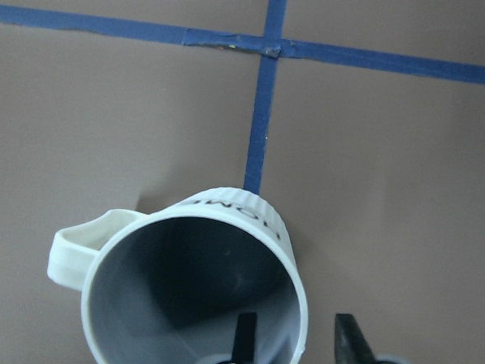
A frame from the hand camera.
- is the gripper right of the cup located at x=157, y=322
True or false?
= True
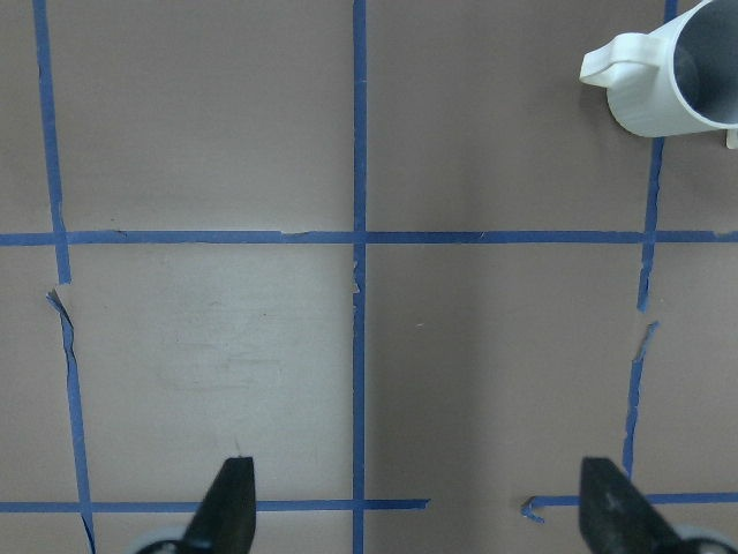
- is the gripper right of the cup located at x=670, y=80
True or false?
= False
